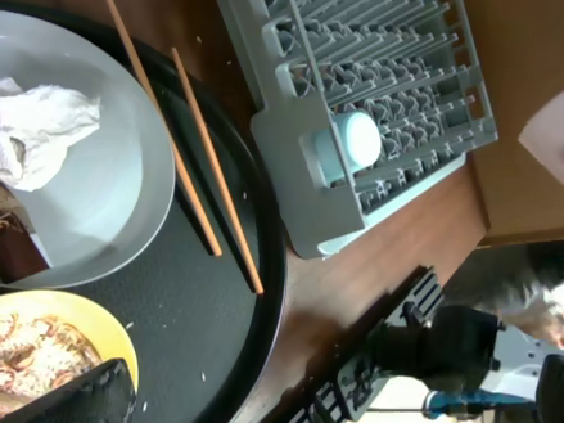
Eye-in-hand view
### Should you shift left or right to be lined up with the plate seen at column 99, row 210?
left

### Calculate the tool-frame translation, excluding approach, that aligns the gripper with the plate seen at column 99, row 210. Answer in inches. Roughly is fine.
left by 7, then down by 2

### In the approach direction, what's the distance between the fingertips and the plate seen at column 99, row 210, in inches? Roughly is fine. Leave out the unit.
9

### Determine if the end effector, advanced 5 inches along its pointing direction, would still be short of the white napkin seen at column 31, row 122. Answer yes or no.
yes

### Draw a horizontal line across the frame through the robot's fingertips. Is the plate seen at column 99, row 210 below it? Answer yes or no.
no

